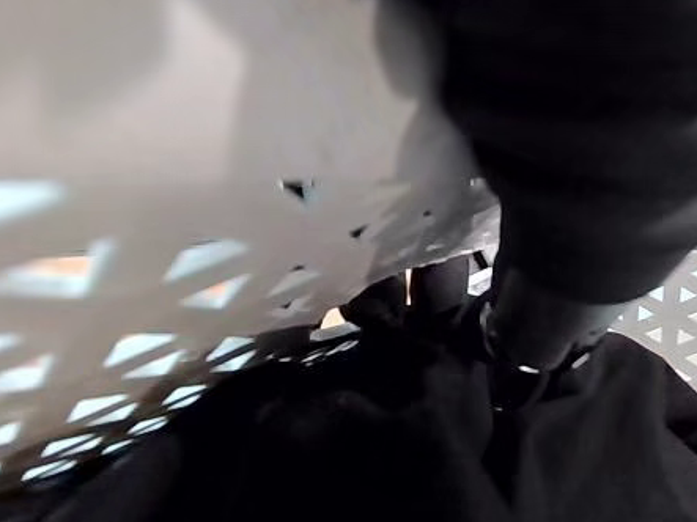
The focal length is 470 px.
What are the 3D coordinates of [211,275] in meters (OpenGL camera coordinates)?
(-0.020, -0.002, -0.071)

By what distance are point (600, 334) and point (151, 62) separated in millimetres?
75

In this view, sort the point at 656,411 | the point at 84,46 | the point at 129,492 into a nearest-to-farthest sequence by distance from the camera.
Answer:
the point at 84,46
the point at 129,492
the point at 656,411

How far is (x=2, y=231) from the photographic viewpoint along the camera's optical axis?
0.050 m

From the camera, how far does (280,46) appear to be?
41 millimetres

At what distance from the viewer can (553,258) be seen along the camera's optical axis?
65 millimetres

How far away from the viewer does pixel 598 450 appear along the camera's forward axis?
0.116m

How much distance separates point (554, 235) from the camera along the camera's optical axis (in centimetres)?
6.2

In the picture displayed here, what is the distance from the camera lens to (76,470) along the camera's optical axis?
11.9 centimetres

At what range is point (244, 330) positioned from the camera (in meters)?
0.098

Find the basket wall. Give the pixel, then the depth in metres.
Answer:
(95, 184), 0.051 metres

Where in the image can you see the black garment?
[408, 500]

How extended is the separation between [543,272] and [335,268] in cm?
3.7

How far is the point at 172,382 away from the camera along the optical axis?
0.341 feet

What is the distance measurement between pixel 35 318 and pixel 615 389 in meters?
0.135

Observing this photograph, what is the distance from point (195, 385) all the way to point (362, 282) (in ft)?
0.170

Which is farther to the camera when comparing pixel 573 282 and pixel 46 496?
pixel 46 496

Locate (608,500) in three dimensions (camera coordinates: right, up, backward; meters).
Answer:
(0.061, -0.057, -0.110)

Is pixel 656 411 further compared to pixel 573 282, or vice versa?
pixel 656 411
